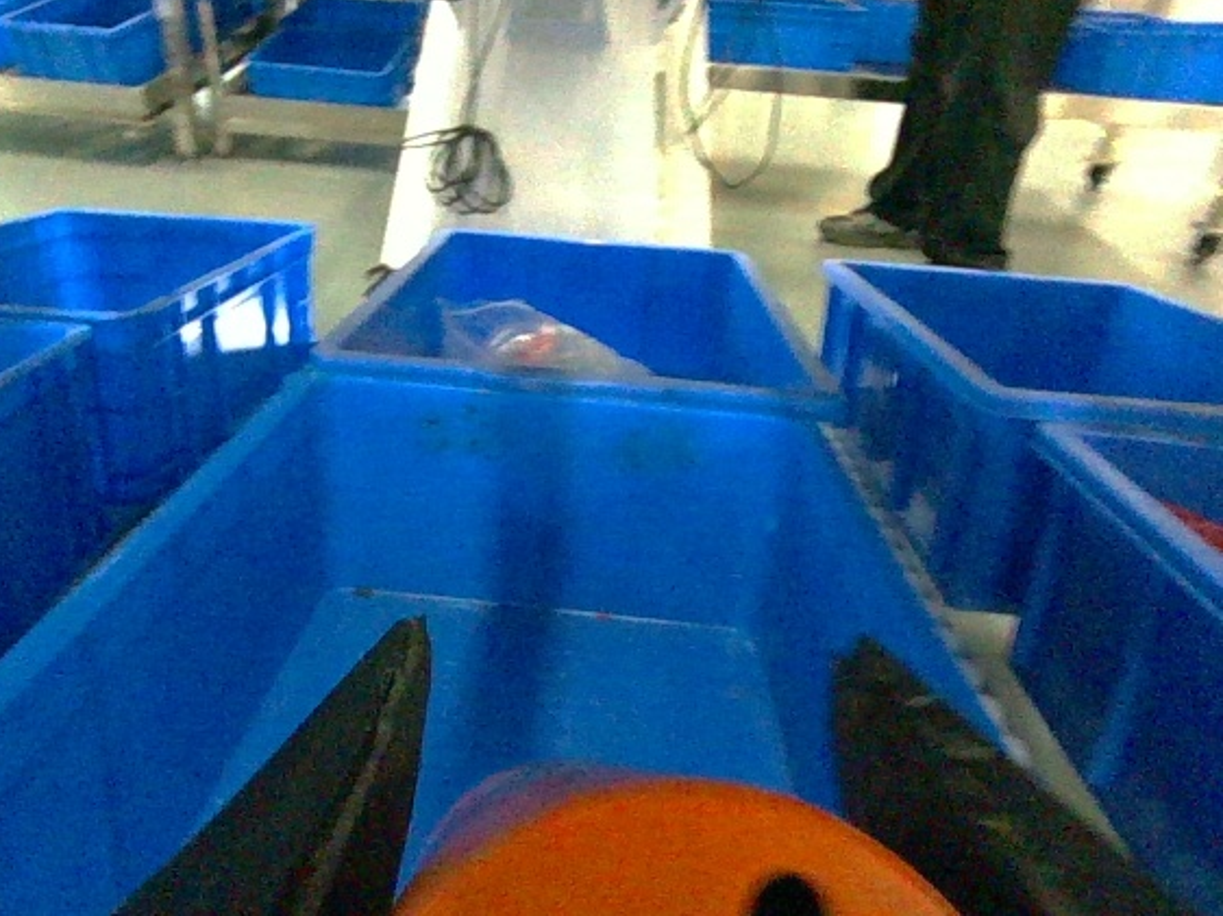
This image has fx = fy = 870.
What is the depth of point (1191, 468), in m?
0.565
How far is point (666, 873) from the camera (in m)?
0.060
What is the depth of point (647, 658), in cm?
55.3
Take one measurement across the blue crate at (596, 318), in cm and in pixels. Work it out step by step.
Real span ≈ 33.7 cm
Edges: (371, 298), (798, 337)
Span in the image = √((798 - 371)² + (337 - 298)²) = 429 px
